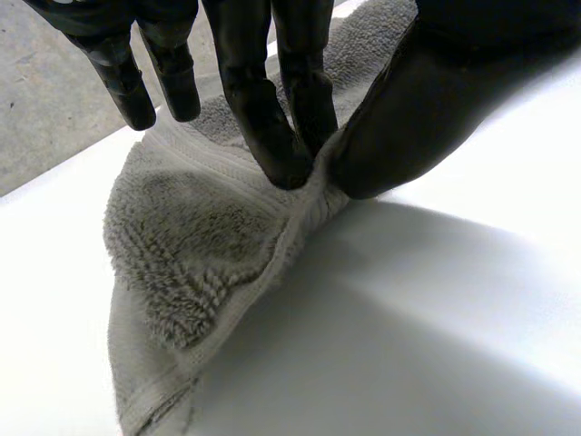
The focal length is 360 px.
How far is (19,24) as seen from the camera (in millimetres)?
497

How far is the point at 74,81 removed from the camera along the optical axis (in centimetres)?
54.9

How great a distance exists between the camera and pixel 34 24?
50.7 cm

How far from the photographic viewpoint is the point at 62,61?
1.753 ft

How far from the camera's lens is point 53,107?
1.772 ft

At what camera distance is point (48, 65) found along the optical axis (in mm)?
526

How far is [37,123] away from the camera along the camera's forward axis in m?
0.53

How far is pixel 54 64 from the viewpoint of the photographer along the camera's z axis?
0.53 meters

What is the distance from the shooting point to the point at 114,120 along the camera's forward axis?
0.59 meters
